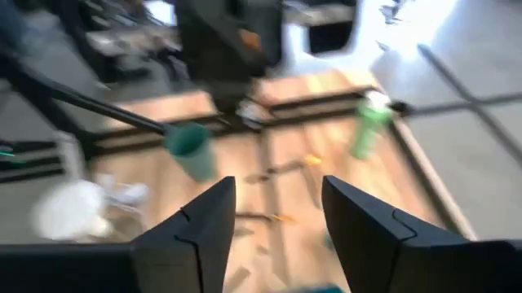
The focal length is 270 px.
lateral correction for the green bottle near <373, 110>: Right.
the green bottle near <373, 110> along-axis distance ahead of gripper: 15.2 inches.
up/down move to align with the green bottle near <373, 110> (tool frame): 2.3 inches down.
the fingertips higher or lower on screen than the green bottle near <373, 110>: Lower.
